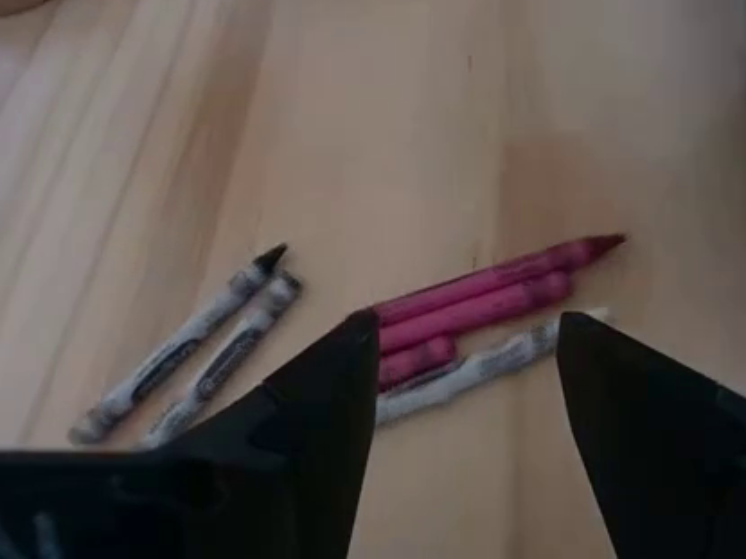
Since the silvery-grey crayon @ (132,390) won't move, the pinkish-red crayon @ (567,256) must go to the left in the image to meet it.
In this photo, the way the pink crayon @ (410,362) must go, left or right, to reach the silvery-grey crayon @ (132,390) is left.
If the grey crayon @ (482,367) were picked up and set down at the silvery-grey crayon @ (132,390), it would have traveled across the image to the left.
Along the image's vertical axis, the pinkish-red crayon @ (567,256) is displaced from the grey crayon @ (482,367) in this direction: up.
